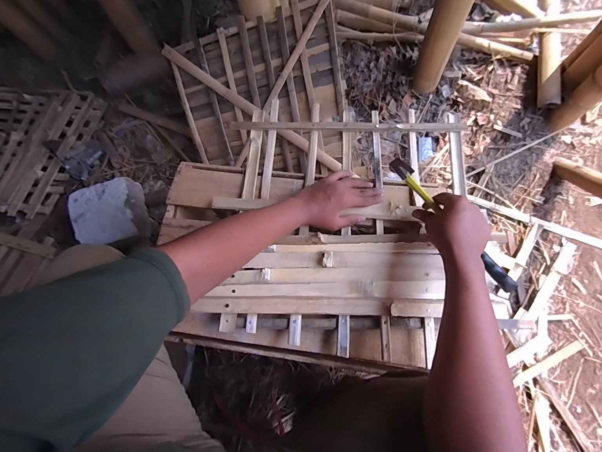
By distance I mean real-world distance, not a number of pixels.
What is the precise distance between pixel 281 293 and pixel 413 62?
38.79 inches

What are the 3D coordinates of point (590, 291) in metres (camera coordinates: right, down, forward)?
(0.881, 0.201, 0.823)

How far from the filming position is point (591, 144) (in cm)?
95.6

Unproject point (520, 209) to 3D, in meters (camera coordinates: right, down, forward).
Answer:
(0.720, -0.053, 0.885)

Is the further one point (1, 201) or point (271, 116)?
point (1, 201)

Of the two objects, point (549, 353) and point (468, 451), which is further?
point (549, 353)

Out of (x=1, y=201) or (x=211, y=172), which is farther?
(x=1, y=201)

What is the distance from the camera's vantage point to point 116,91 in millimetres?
1014

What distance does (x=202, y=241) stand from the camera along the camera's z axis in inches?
12.28

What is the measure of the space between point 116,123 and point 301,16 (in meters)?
0.76

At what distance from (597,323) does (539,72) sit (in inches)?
32.52

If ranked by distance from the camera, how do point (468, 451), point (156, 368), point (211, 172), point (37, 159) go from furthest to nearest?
1. point (37, 159)
2. point (211, 172)
3. point (156, 368)
4. point (468, 451)

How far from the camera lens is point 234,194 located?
0.56m

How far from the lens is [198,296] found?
0.34 meters

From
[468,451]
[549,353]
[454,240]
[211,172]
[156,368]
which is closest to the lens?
[468,451]

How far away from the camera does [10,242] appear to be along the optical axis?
2.570ft

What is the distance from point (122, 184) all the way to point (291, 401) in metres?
0.78

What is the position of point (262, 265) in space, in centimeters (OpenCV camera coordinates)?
(-6.8, 7.1, 48.1)

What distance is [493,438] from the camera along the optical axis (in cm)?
26.4

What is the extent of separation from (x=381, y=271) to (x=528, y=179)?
0.80m

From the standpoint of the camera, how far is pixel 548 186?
2.956 feet

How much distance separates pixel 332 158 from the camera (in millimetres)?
826

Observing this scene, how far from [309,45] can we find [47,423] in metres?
0.86
